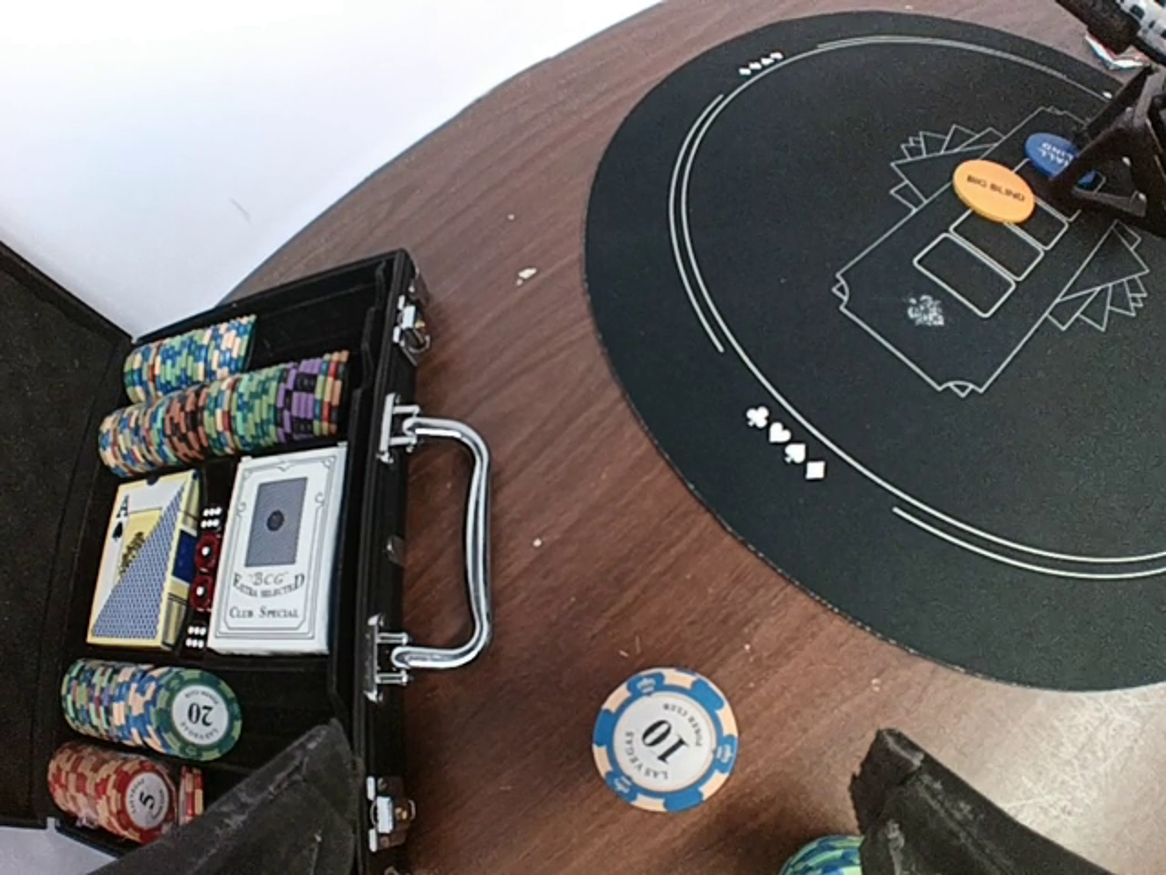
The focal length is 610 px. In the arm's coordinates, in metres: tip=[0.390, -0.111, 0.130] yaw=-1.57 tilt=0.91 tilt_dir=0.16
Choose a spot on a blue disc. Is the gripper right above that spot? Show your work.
Blue disc: pixel (665, 742)
Spot straight below the gripper: (656, 763)
Offset right in the picture ≈ 0.003 m
Offset up in the picture ≈ 0.005 m
Picture right, in the arm's axes = (cos(yaw), sin(yaw)) = (cos(-1.57), sin(-1.57)) = (0.001, -1.000)
Picture up, in the arm's axes = (-sin(yaw), cos(yaw)) = (1.000, 0.001)
Move = offset right × picture right + offset up × picture up = 0.003 × (0.001, -1.000) + 0.005 × (1.000, 0.001) = (0.005, -0.003) m
New position = tip + move = (0.390, -0.111) + (0.005, -0.003) = (0.395, -0.114) m
Length of the move = √(0.005² + (-0.003)²) = 0.006 m
Lined up (within 0.02 m)? 0.006 < 0.02, so yes
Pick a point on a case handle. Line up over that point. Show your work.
Case handle: pixel (407, 429)
Spot straight below the gripper: (656, 763)
Offset right in the picture ≈ -0.102 m
Offset up in the picture ≈ 0.126 m
Picture right, in the arm's axes = (cos(yaw), sin(yaw)) = (cos(-1.57), sin(-1.57)) = (0.001, -1.000)
Picture up, in the arm's axes = (-sin(yaw), cos(yaw)) = (1.000, 0.001)
Move = offset right × picture right + offset up × picture up = -0.102 × (0.001, -1.000) + 0.126 × (1.000, 0.001) = (0.126, 0.102) m
New position = tip + move = (0.390, -0.111) + (0.126, 0.102) = (0.516, -0.009) m
Length of the move = √(0.126² + 0.102²) = 0.162 m
Lined up before moving (within 0.02 m)? 0.162 ≥ 0.02, so no
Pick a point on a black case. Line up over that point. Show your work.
Black case: pixel (354, 691)
Spot straight below the gripper: (656, 763)
Offset right in the picture ≈ -0.107 m
Offset up in the picture ≈ 0.018 m
Picture right, in the arm's axes = (cos(yaw), sin(yaw)) = (cos(-1.57), sin(-1.57)) = (0.001, -1.000)
Picture up, in the arm's axes = (-sin(yaw), cos(yaw)) = (1.000, 0.001)
Move = offset right × picture right + offset up × picture up = -0.107 × (0.001, -1.000) + 0.018 × (1.000, 0.001) = (0.018, 0.107) m
New position = tip + move = (0.390, -0.111) + (0.018, 0.107) = (0.408, -0.004) m
Length of the move = √(0.018² + 0.107²) = 0.109 m
Lined up before moving (within 0.02 m)? 0.109 ≥ 0.02, so no
